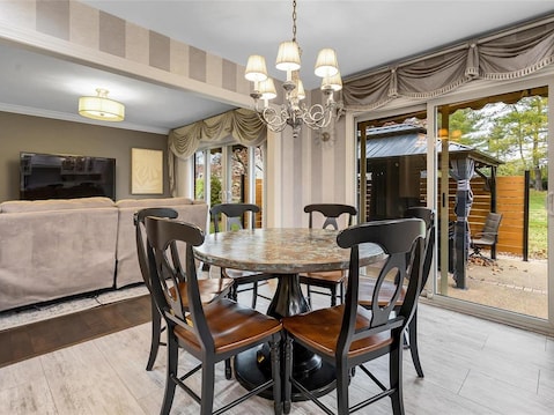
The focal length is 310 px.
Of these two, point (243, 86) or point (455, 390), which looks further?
point (243, 86)

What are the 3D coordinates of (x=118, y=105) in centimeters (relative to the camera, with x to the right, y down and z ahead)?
(-201, -129, 388)

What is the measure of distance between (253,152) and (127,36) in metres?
3.07

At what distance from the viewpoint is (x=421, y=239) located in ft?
4.26

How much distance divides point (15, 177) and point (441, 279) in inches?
247

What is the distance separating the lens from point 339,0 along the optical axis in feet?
7.18

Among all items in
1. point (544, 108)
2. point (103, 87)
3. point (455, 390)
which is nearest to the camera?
point (455, 390)

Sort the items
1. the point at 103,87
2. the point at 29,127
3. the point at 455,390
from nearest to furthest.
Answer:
the point at 455,390 < the point at 103,87 < the point at 29,127

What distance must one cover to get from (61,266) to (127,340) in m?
1.19

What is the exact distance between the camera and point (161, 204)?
353cm

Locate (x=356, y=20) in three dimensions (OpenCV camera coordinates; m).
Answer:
(0.63, -1.48, 2.43)

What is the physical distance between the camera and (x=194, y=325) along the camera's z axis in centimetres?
113

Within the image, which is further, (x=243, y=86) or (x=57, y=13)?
(x=243, y=86)

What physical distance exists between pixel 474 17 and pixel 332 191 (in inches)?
80.1

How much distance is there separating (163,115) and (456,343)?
5380 millimetres

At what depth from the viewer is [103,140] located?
19.2 ft

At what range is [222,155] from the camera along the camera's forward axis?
18.8 ft

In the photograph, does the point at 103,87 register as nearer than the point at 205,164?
Yes

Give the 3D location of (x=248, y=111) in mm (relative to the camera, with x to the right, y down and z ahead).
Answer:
(-436, -1444, 4616)

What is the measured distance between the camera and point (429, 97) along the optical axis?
113 inches

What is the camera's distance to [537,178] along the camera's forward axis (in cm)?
250

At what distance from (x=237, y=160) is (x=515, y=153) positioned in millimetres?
4069

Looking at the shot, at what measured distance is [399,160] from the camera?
134 inches
